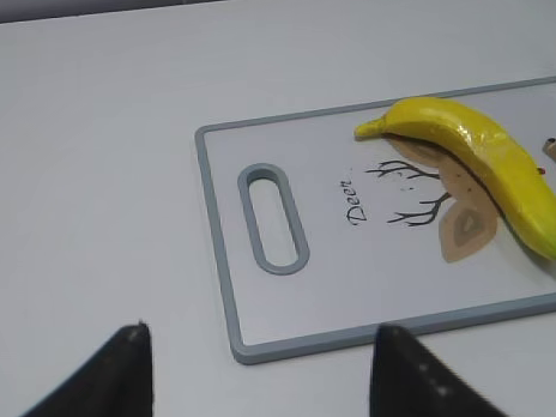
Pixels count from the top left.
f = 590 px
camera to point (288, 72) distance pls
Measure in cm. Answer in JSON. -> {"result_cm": 58.5}
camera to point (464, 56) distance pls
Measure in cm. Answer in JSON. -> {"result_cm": 59.2}
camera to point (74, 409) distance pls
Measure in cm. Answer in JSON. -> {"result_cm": 8.3}
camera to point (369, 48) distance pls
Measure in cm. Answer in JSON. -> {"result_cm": 60.8}
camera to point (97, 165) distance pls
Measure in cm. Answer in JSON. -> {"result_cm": 50.1}
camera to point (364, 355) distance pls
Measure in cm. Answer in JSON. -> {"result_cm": 38.2}
